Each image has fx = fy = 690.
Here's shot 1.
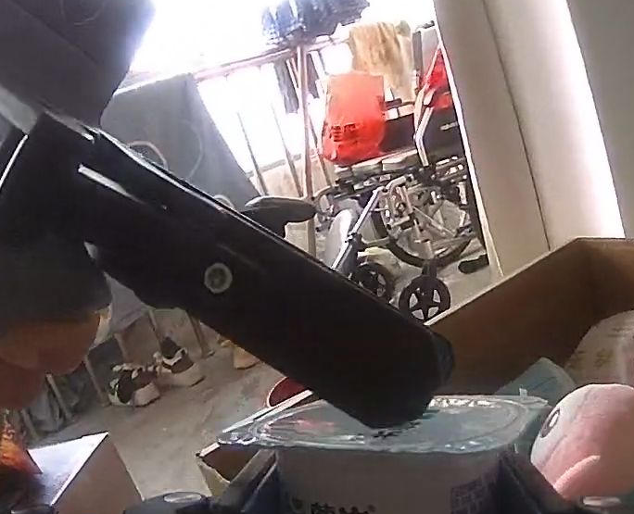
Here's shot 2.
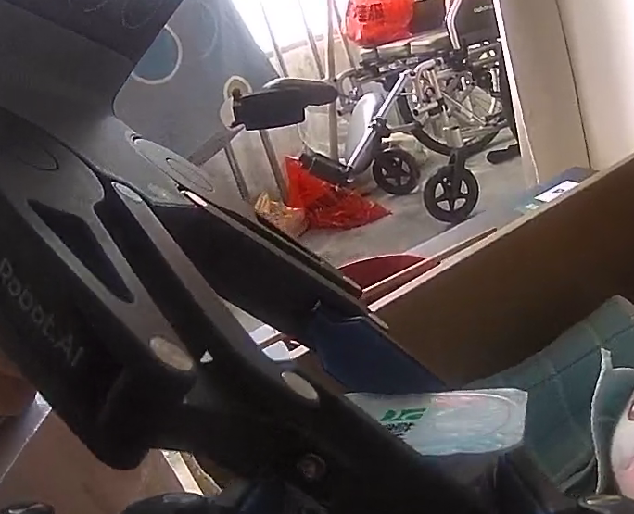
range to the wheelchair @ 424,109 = 2.11 m
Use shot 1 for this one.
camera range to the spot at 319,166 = 2.80 m
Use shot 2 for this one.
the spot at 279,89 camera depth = 2.19 m
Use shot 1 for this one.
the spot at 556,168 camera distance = 1.88 m
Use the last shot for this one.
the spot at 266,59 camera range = 2.58 m
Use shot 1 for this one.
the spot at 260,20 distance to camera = 2.66 m
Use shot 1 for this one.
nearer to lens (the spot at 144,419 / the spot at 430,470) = The spot at 430,470
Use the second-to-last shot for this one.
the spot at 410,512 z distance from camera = 0.11 m
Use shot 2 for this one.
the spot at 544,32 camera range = 1.71 m
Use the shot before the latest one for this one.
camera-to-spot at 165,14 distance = 2.73 m
